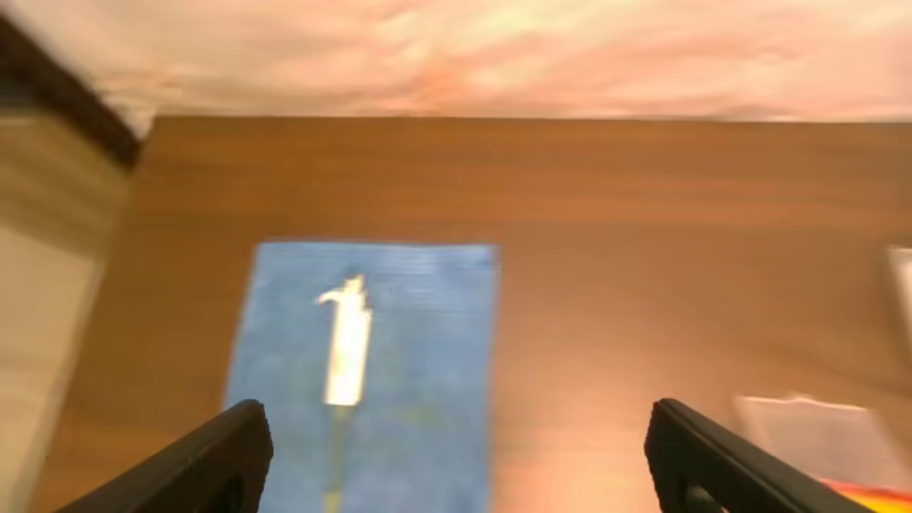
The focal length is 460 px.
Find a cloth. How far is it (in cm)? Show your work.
Location: (429, 358)
Edges: (228, 377), (489, 377)
Size in pixels = 489 − 228 = 261 px
True size ≈ 29.2 cm
Depth = focal length × true size / size in pixels = 460 × 29.2 / 261 = 51.5 cm
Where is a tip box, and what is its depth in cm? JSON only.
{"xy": [841, 449], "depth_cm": 46.3}
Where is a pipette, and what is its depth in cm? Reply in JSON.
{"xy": [345, 342], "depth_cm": 52.3}
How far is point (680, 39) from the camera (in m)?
0.475
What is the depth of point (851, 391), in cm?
48.1
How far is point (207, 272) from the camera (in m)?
0.562
